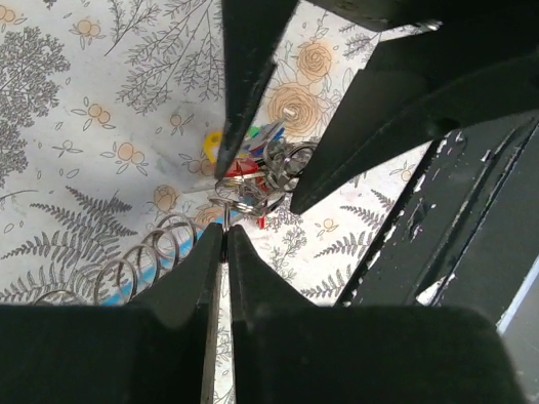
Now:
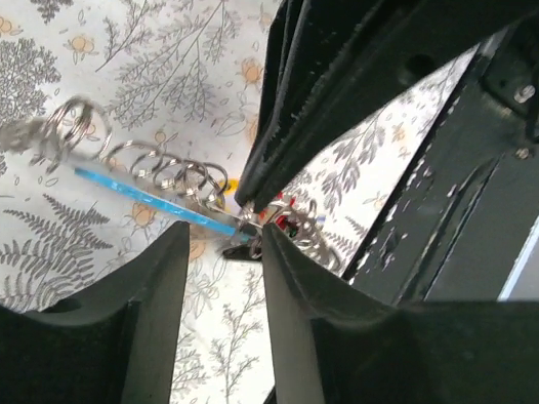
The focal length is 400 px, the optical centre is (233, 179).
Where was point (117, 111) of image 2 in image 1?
[130, 96]
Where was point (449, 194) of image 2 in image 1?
[483, 159]
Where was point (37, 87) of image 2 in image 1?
[48, 78]
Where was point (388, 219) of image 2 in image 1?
[416, 190]
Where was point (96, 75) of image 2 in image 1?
[106, 60]
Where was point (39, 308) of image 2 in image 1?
[73, 294]
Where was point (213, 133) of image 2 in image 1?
hidden
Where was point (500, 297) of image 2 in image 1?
[535, 264]
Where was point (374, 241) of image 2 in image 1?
[401, 213]
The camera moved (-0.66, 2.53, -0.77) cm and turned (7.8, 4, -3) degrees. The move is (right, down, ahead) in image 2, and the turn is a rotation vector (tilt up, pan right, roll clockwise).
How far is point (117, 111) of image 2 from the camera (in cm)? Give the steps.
Match in image 1: (130, 96)
Lens distortion: small
With the camera's turn undone = (130, 96) rotated by (-7.8, -4, 3) degrees = (105, 145)
Shift in y = 145 - 111 = 34 px
Pixels from centre = 145 - 179 = -34 px
Depth = (focal length · move down - pixels from centre · move ahead) / shift = (400 · 2.53 - (-34) · (-0.77)) / 34 = (1012 - 26.18) / 34 = 985.82 / 34 = 29.0 cm
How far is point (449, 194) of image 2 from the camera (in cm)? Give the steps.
Match in image 1: (483, 159)
Lens distortion: small
With the camera's turn undone = (483, 159) rotated by (-7.8, -4, 3) degrees = (446, 225)
Shift in y = 225 - 194 = 31 px
Pixels from centre = 225 - 179 = 46 px
Depth = (focal length · move down - pixels from centre · move ahead) / shift = (400 · 2.53 - 46 · (-0.77)) / 31 = (1012 - (-35.42)) / 31 = 1047.42 / 31 = 33.8 cm
